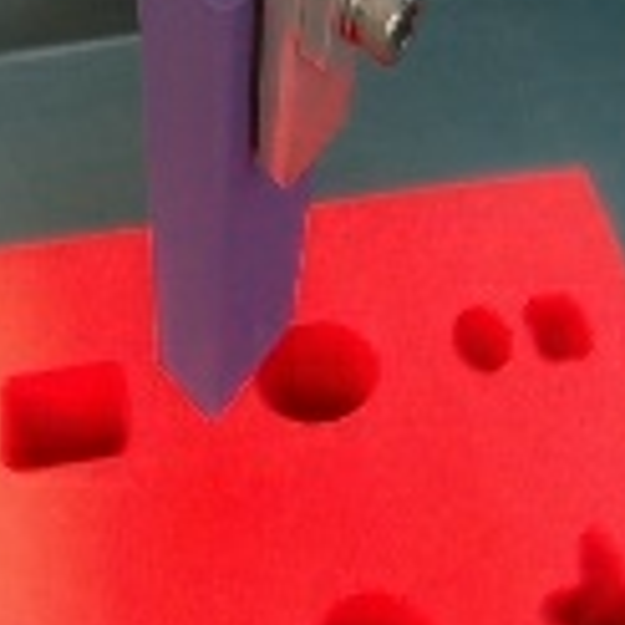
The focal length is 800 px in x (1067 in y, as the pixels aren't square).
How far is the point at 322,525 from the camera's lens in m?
0.223

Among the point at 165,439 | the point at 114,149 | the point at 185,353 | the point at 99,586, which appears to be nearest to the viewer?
the point at 185,353

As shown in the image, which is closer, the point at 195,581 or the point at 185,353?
the point at 185,353

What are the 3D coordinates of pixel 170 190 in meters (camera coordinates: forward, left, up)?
(0.154, 0.028, 0.018)

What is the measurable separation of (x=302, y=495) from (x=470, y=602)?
0.157ft

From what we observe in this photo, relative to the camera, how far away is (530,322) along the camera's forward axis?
0.889 ft

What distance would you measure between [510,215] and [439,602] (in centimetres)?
10.7

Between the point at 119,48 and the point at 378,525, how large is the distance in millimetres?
220

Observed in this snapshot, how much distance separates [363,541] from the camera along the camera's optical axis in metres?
0.222

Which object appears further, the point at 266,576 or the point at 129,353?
the point at 129,353

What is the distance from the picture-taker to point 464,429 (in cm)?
24.1

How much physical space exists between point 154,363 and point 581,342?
0.134m

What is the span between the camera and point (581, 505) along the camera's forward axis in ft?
0.775

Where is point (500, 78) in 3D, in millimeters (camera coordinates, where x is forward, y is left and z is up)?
(380, -86, 82)

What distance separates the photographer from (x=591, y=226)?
0.921ft

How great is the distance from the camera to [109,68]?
0.353 m

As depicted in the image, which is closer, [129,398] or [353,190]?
[129,398]

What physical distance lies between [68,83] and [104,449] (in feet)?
0.495

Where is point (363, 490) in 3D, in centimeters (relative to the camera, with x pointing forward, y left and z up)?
(22.9, -1.3, -3.7)

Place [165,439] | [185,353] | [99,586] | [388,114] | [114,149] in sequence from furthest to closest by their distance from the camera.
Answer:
[388,114], [114,149], [165,439], [99,586], [185,353]

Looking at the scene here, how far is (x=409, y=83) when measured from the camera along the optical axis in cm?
37.2

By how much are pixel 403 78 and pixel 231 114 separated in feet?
0.833

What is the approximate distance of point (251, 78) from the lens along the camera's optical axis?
0.427ft
